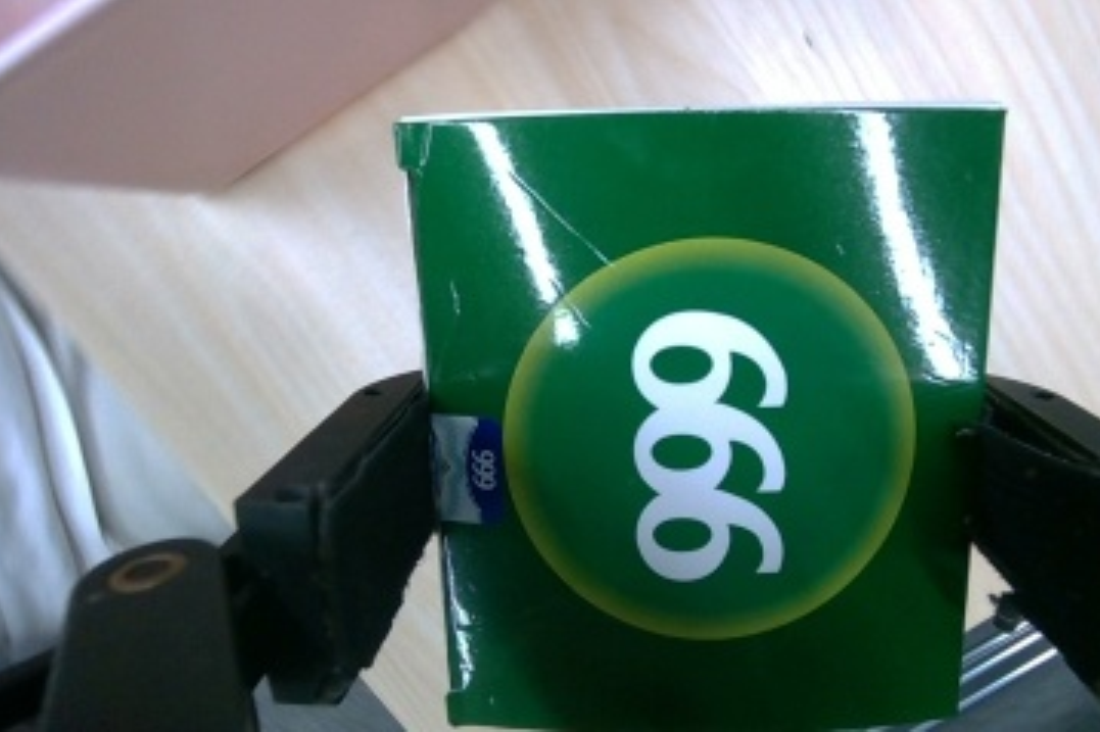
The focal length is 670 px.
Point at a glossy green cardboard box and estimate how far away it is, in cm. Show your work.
Location: (706, 274)
Edge pixels: (436, 418), (975, 418)
Apparent span = 975 - 436 = 539 px
Actual span ≈ 6.4 cm
Distance = focal length · actual span / apparent span = 670 · 6.4 / 539 = 8.0 cm
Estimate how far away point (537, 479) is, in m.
0.079
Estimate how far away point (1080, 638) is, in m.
0.067
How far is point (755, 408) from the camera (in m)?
0.078
